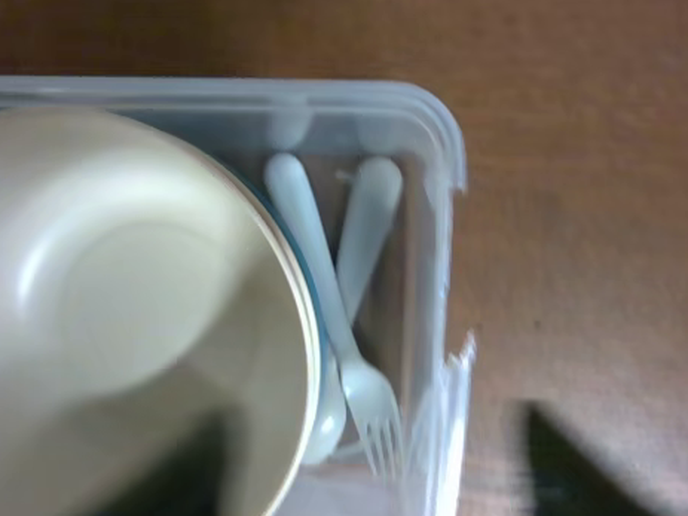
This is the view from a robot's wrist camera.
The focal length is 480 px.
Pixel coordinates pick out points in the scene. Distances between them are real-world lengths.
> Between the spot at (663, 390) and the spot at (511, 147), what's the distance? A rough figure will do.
~14 centimetres
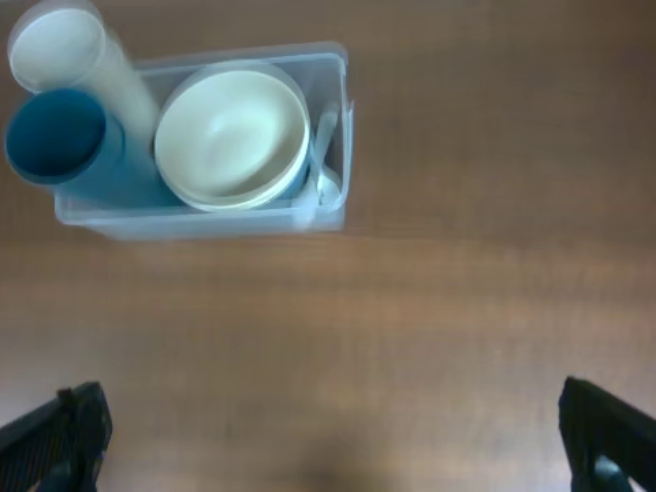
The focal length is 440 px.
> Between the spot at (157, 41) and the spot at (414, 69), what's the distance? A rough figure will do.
~38 centimetres
